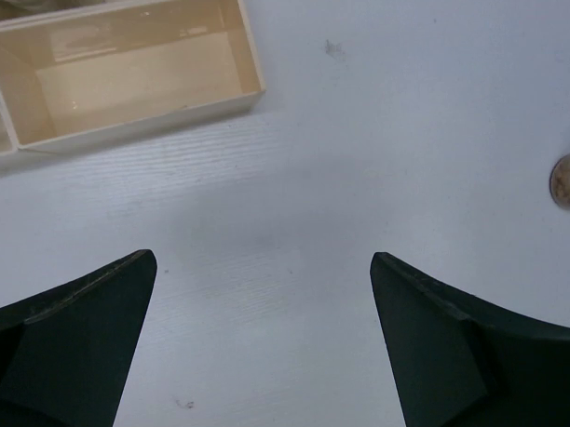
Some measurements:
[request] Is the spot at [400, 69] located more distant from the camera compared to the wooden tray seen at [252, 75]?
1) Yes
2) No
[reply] 1
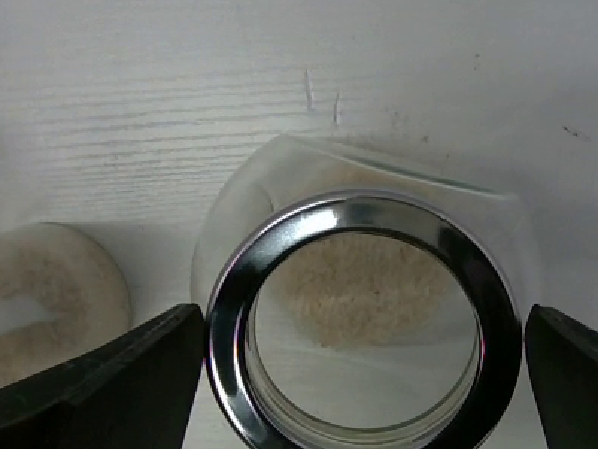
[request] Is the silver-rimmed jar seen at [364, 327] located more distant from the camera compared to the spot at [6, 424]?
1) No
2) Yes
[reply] 2
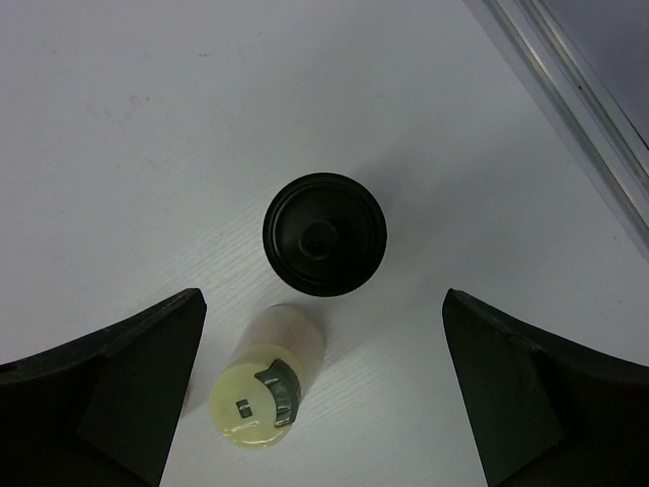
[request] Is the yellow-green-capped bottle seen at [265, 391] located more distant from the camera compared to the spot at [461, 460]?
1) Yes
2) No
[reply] 2
